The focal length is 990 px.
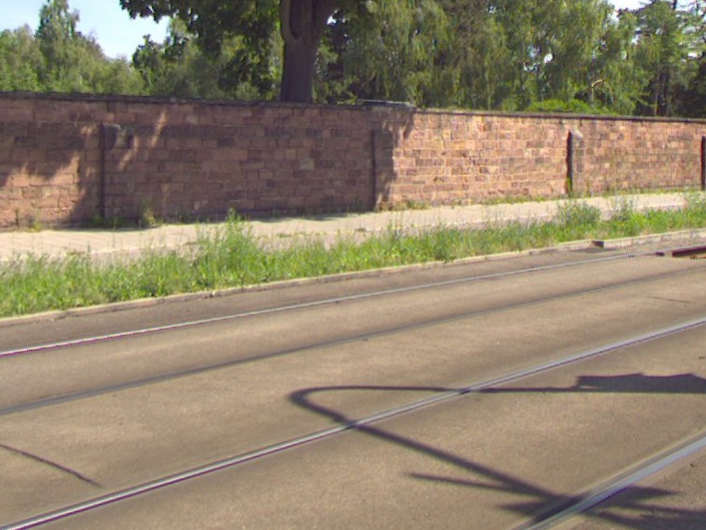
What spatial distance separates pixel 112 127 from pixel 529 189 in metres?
11.3

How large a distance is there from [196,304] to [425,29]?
184 feet

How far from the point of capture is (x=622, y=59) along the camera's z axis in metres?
52.6

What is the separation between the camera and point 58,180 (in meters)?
14.9

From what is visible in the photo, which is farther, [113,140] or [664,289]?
[113,140]

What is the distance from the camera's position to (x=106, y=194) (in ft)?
50.8

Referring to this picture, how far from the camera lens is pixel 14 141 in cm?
1432

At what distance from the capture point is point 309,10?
1902 cm

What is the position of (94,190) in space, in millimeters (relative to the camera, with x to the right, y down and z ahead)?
(-3994, -1101, 15248)

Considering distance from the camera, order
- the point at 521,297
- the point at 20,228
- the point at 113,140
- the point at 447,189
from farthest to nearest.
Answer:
1. the point at 447,189
2. the point at 113,140
3. the point at 20,228
4. the point at 521,297

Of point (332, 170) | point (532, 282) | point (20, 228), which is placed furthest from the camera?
point (332, 170)

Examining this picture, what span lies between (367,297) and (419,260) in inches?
96.3

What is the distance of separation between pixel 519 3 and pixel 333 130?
4416cm

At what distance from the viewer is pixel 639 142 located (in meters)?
27.1

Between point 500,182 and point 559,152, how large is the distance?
99.6 inches

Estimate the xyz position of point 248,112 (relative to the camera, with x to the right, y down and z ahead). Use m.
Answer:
(-1.84, -2.58, 17.31)

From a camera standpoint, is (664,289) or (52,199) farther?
(52,199)

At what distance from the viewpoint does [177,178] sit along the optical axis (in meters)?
16.4

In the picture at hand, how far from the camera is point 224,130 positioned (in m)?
17.0

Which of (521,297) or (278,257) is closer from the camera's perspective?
(521,297)

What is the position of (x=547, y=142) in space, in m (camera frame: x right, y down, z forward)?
(4.69, -2.83, 23.97)

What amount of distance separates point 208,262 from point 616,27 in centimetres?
4664

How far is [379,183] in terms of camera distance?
1980 centimetres
